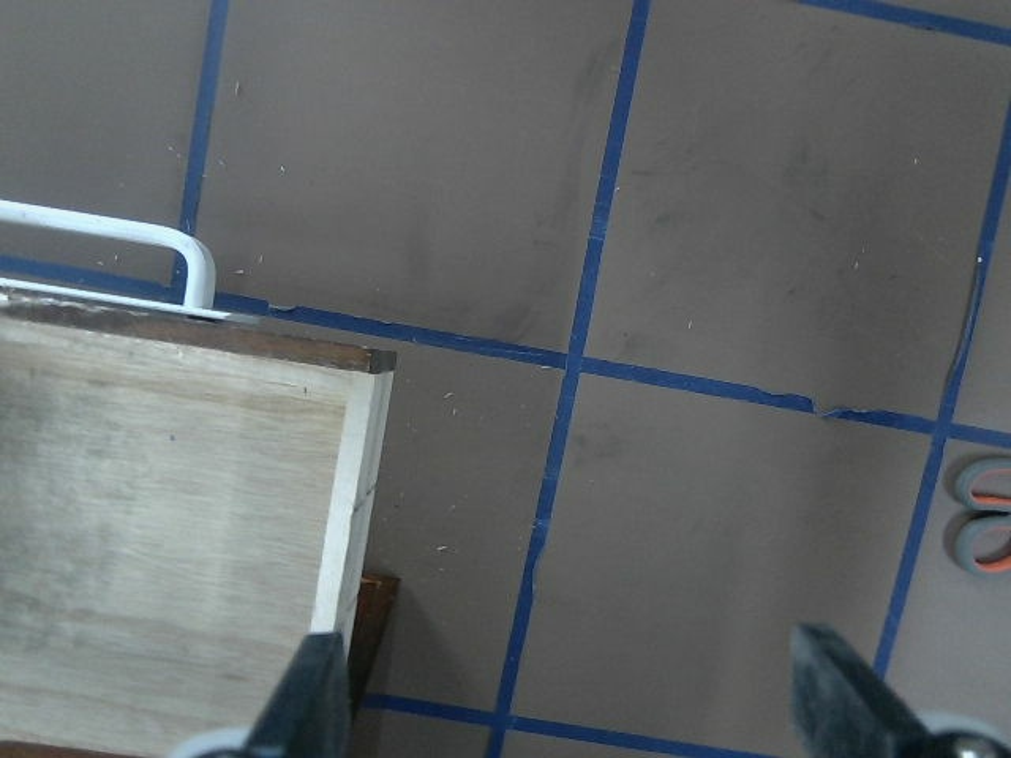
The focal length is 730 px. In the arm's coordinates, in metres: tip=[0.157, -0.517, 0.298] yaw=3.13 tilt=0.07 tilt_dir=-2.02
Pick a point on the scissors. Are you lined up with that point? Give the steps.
Scissors: pixel (970, 561)
Spot straight below the gripper: (517, 455)
Error right in the picture ≈ 0.290 m
Error up in the picture ≈ -0.076 m
Picture right, in the arm's axes = (cos(yaw), sin(yaw)) = (cos(3.13), sin(3.13)) = (-1.000, 0.012)
Picture up, in the arm's axes = (-sin(yaw), cos(yaw)) = (-0.012, -1.000)
Move = error right × picture right + error up × picture up = 0.290 × (-1.000, 0.012) + (-0.076) × (-0.012, -1.000) = (-0.289, 0.079) m
New position = tip + move = (0.157, -0.517) + (-0.289, 0.079) = (-0.132, -0.438) m
Distance to move = √((-0.289)² + 0.079²) = 0.300 m
Lined up (within 0.02 m)? 0.300 ≥ 0.02, so no
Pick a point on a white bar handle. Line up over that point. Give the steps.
White bar handle: pixel (198, 296)
Spot straight below the gripper: (517, 455)
Error right in the picture ≈ -0.132 m
Error up in the picture ≈ 0.089 m
Picture right, in the arm's axes = (cos(yaw), sin(yaw)) = (cos(3.13), sin(3.13)) = (-1.000, 0.012)
Picture up, in the arm's axes = (-sin(yaw), cos(yaw)) = (-0.012, -1.000)
Move = error right × picture right + error up × picture up = -0.132 × (-1.000, 0.012) + 0.089 × (-0.012, -1.000) = (0.131, -0.091) m
New position = tip + move = (0.157, -0.517) + (0.131, -0.091) = (0.288, -0.608) m
Distance to move = √(0.131² + (-0.091)²) = 0.160 m
Lined up to begin with (within 0.02 m)? 0.160 ≥ 0.02, so no
